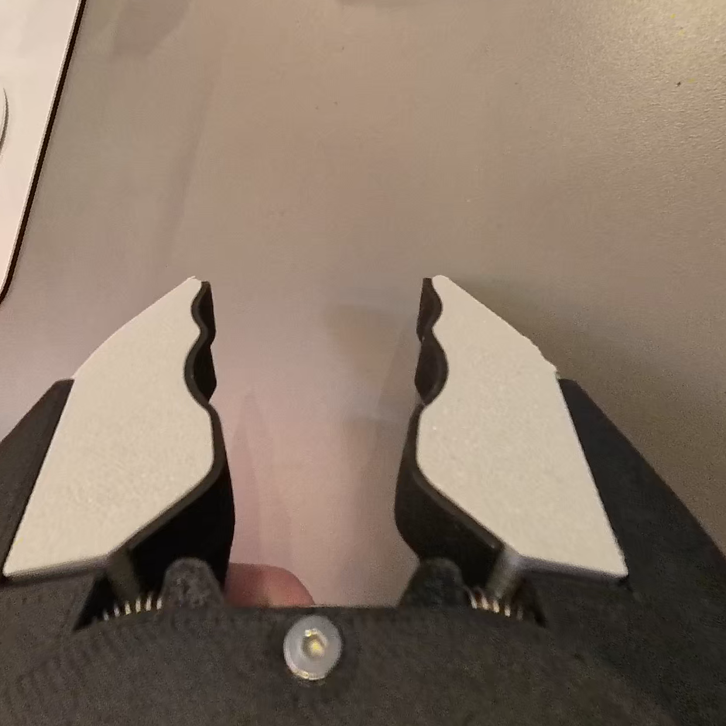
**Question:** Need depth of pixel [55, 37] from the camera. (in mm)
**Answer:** 249 mm

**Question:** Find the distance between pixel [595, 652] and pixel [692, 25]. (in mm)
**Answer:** 154 mm

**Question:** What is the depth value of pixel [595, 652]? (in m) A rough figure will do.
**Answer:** 0.06 m

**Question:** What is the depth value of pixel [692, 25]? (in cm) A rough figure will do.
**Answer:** 13 cm

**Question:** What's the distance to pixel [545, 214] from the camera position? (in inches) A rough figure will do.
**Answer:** 5 in

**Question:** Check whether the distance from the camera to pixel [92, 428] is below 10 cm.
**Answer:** yes

